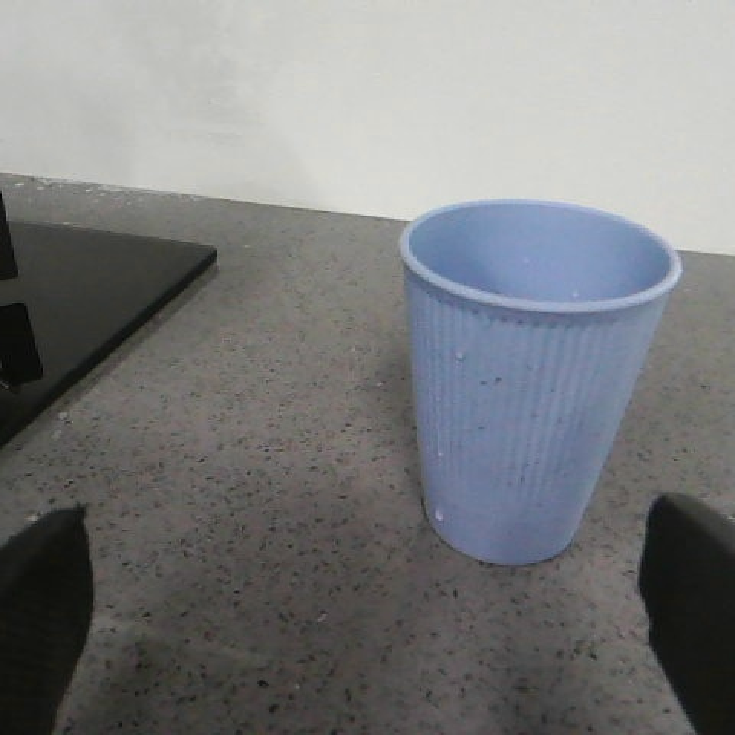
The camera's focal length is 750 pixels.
the light blue ribbed cup offset from gripper (L/R) (cm; count left as positive): -4.6
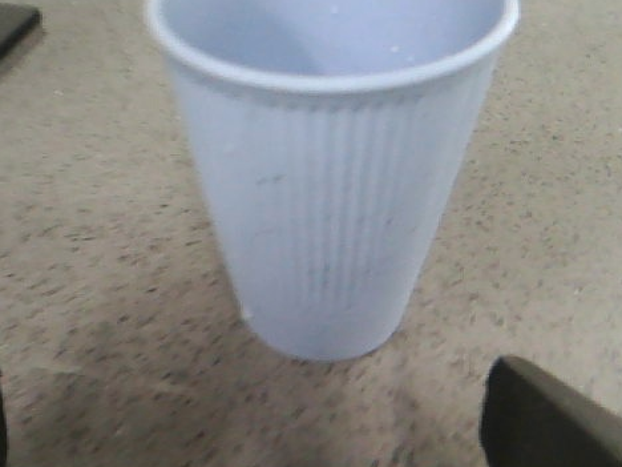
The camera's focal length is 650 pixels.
the light blue ribbed cup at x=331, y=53 offset from gripper (L/R) (cm; use signs: + is left): -2.2
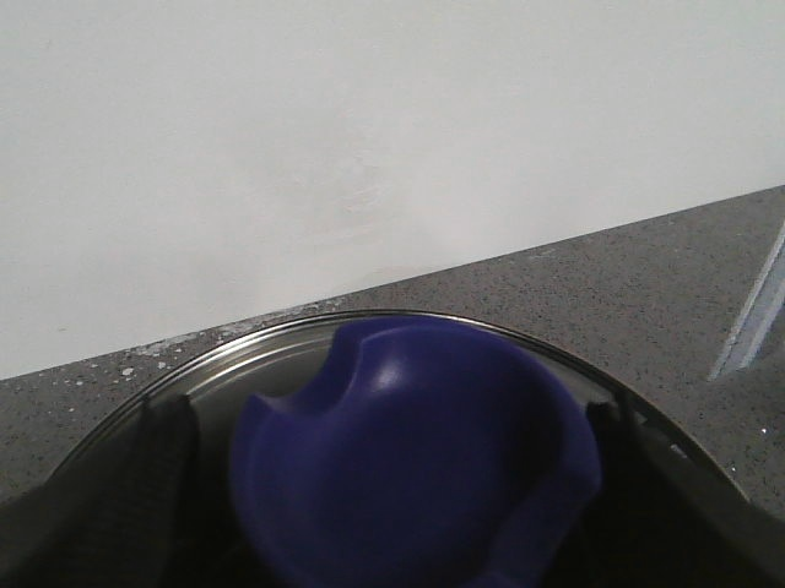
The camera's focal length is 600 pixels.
the blue knob offset from gripper (L/R) (cm; use signs: + is left): -0.7
